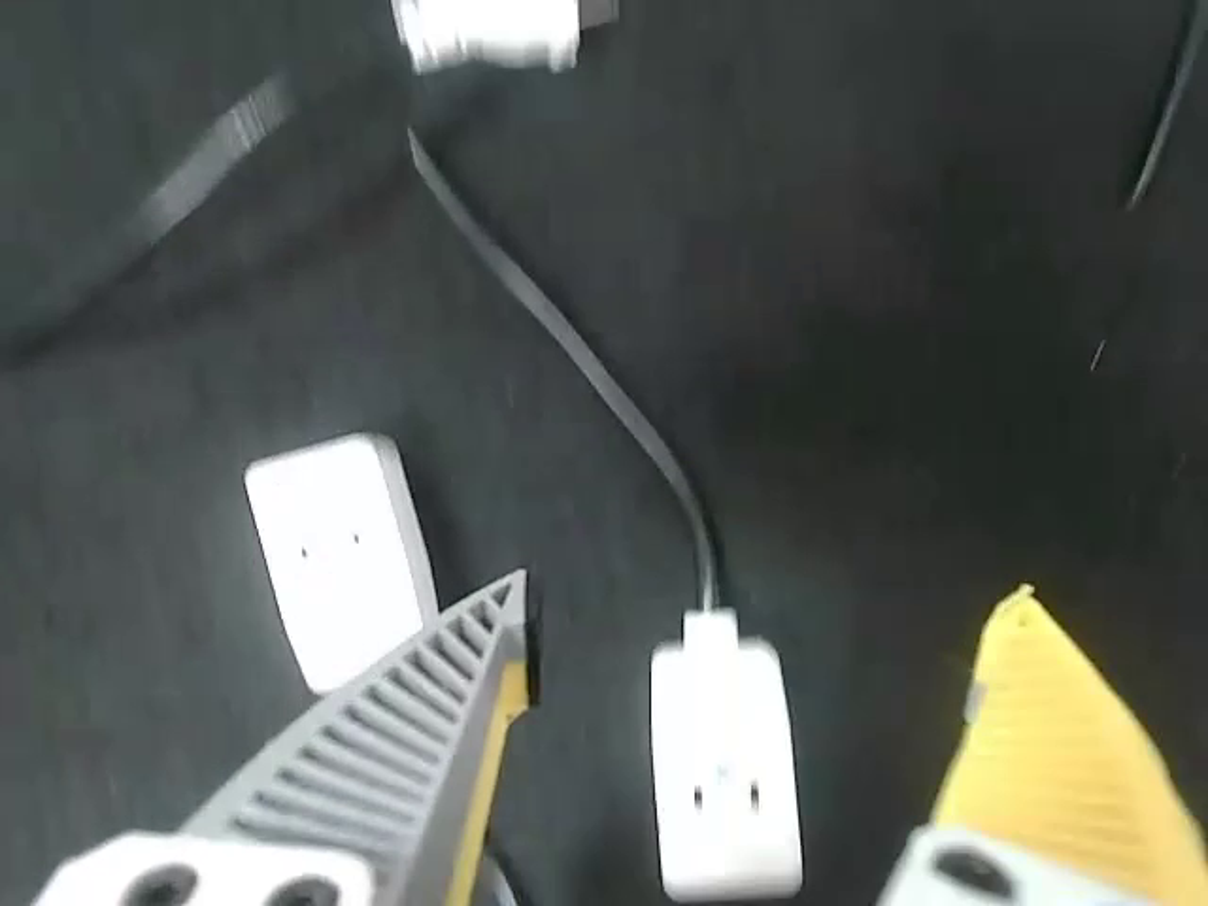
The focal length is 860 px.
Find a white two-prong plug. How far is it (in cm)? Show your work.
Location: (720, 708)
Endpoints: (653, 760), (791, 750)
Span in pixels = sqrt((791 - 653)^2 + (760 - 750)^2) = 138 px
Physical span: about 2.9 cm
Distance = focal length * physical span / span in pixels = 860 * 2.9 / 138 = 18.1 cm
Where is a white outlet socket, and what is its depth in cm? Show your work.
Location: (333, 510)
Endpoints: (273, 581), (422, 539)
Span in pixels = sqrt((422 - 273)^2 + (581 - 539)^2) = 155 px
Physical span: about 3.1 cm
Distance = focal length * physical span / span in pixels = 860 * 3.1 / 155 = 17.2 cm
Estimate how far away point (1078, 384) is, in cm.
19.2
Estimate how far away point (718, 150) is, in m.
0.191
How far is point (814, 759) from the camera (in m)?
0.200
